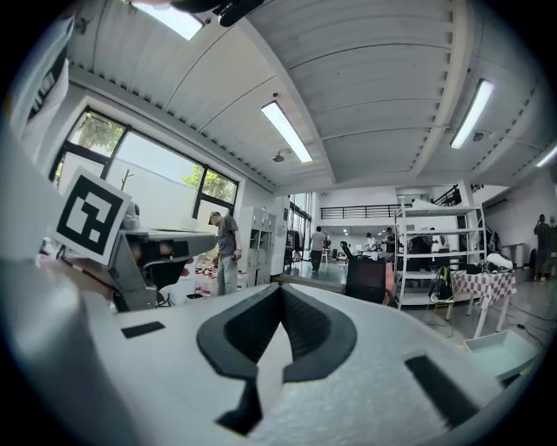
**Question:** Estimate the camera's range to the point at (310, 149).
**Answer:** Estimated at 7.5 feet.

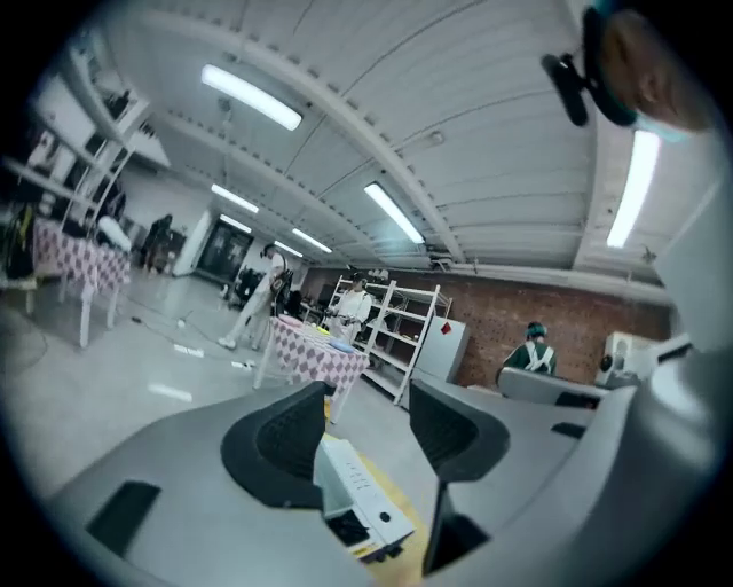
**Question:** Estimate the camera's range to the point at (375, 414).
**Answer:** Estimated at 6.2 feet.

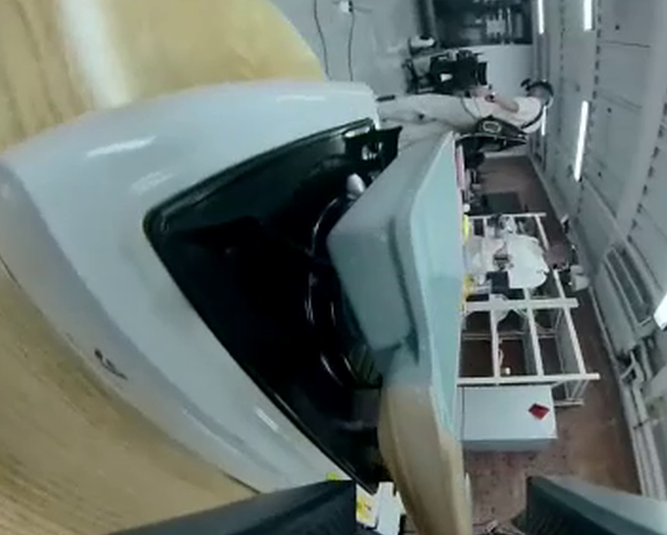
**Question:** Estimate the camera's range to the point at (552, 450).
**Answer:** Estimated at 5.6 feet.

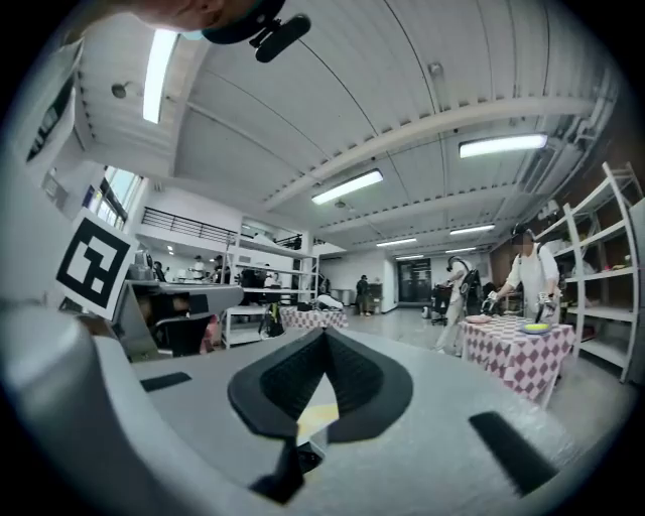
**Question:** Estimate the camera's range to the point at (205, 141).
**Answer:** Estimated at 4.8 feet.

